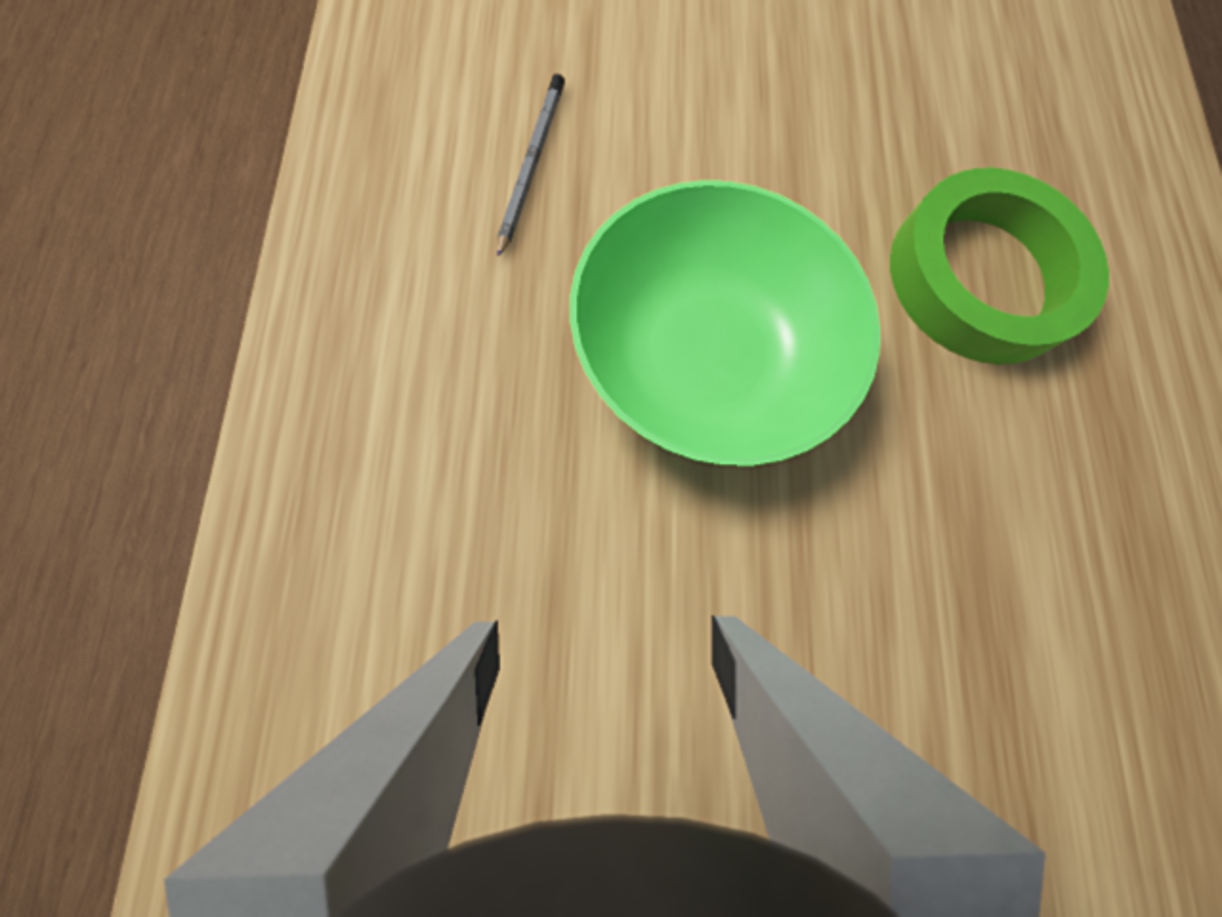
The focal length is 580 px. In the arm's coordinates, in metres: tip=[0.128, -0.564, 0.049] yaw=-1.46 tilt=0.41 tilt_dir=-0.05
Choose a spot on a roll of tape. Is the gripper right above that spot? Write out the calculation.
Roll of tape: at (1037, 230)
Spot straight below the gripper: (585, 631)
Gap right in the image ≈ 0.259 m
Gap up in the image ≈ 0.212 m
Image right, in the arm's axes = (cos(yaw), sin(yaw)) = (cos(-1.46), sin(-1.46)) = (0.111, -0.994)
Image up, in the arm's axes = (-sin(yaw), cos(yaw)) = (0.994, 0.111)
Move = gap right · image right + gap up · image up = 0.259 · (0.111, -0.994) + 0.212 · (0.994, 0.111) = (0.239, -0.234) m
Goal = tip + move = (0.128, -0.564) + (0.239, -0.234) = (0.367, -0.798) m
Distance to move = √(0.239² + (-0.234)²) = 0.334 m
Lined up (within 0.02 m)? 0.334 ≥ 0.02, so no
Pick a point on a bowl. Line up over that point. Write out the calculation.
Bowl: at (724, 321)
Spot straight below the gripper: (585, 631)
Gap right in the image ≈ 0.076 m
Gap up in the image ≈ 0.156 m
Image right, in the arm's axes = (cos(yaw), sin(yaw)) = (cos(-1.46), sin(-1.46)) = (0.111, -0.994)
Image up, in the arm's axes = (-sin(yaw), cos(yaw)) = (0.994, 0.111)
Move = gap right · image right + gap up · image up = 0.076 · (0.111, -0.994) + 0.156 · (0.994, 0.111) = (0.164, -0.058) m
Goal = tip + move = (0.128, -0.564) + (0.164, -0.058) = (0.292, -0.622) m
Distance to move = √(0.164² + (-0.058)²) = 0.174 m
Lined up to begin with (within 0.02 m)? 0.174 ≥ 0.02, so no
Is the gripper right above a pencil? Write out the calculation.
Pencil: at (529, 163)
Spot straight below the gripper: (585, 631)
Gap right in the image ≈ -0.028 m
Gap up in the image ≈ 0.249 m
Image right, in the arm's axes = (cos(yaw), sin(yaw)) = (cos(-1.46), sin(-1.46)) = (0.111, -0.994)
Image up, in the arm's axes = (-sin(yaw), cos(yaw)) = (0.994, 0.111)
Move = gap right · image right + gap up · image up = -0.028 · (0.111, -0.994) + 0.249 · (0.994, 0.111) = (0.244, 0.055) m
Goal = tip + move = (0.128, -0.564) + (0.244, 0.055) = (0.372, -0.509) m
Distance to move = √(0.244² + 0.055²) = 0.250 m
Lined up (within 0.02 m)? 0.250 ≥ 0.02, so no
